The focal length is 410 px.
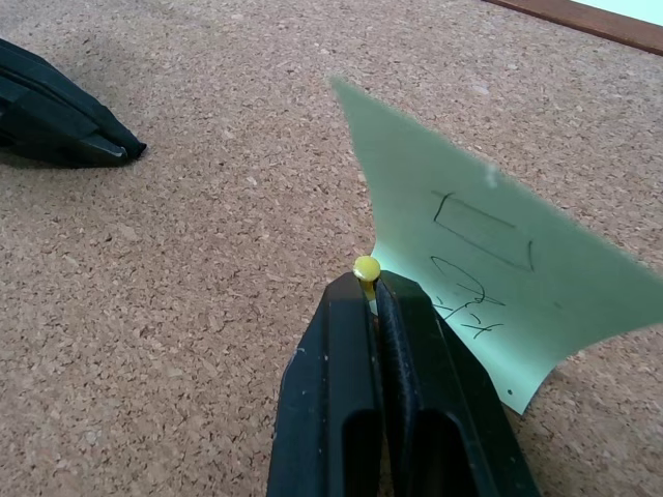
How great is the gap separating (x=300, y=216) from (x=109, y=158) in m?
0.071

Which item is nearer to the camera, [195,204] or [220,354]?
[220,354]

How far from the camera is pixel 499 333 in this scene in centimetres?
9.6

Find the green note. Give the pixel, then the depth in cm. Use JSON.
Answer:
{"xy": [487, 259], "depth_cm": 7.5}

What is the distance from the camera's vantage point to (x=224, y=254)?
0.120 m

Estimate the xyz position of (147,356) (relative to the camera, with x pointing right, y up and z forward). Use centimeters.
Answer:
(-4.5, -2.8, 10.3)

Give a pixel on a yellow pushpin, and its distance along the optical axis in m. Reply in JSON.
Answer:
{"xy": [365, 269], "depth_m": 0.096}

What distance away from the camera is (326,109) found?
154 mm

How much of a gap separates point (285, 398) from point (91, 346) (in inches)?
2.73

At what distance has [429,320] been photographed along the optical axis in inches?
2.92

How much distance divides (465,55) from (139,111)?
0.136 meters

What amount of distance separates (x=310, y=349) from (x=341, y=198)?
0.222ft

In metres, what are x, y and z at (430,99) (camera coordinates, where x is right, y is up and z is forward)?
(0.040, 0.057, 0.154)

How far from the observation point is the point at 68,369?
0.336ft

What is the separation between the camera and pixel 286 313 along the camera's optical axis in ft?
0.354

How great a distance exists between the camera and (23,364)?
10.4cm

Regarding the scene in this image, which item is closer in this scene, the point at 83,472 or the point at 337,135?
the point at 83,472

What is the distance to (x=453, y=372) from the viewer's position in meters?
0.064

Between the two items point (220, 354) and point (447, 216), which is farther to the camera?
point (220, 354)
